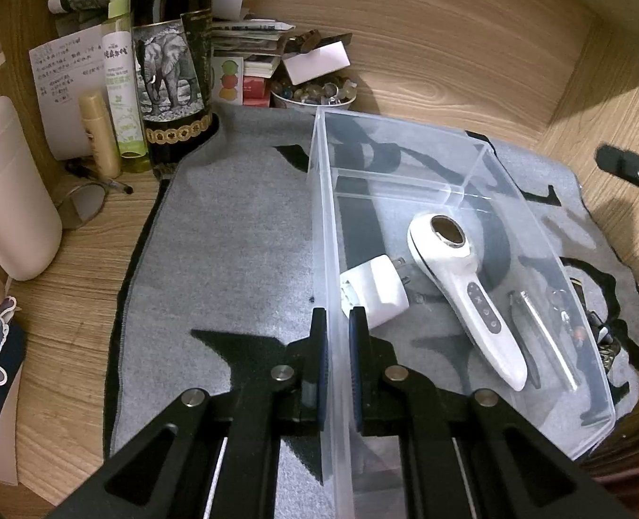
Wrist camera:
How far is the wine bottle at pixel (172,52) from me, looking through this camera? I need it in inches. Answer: It's about 6.1 inches away.
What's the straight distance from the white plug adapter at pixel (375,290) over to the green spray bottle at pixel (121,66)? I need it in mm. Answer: Looks like 288 millimetres.
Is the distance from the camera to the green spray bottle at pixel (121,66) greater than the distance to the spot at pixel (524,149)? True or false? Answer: false
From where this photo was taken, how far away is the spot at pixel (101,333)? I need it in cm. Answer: Somewhere near 16.2 centimetres.
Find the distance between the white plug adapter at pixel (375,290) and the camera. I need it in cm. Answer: That's 16.1 centimetres.
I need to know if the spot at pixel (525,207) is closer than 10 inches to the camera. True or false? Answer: true
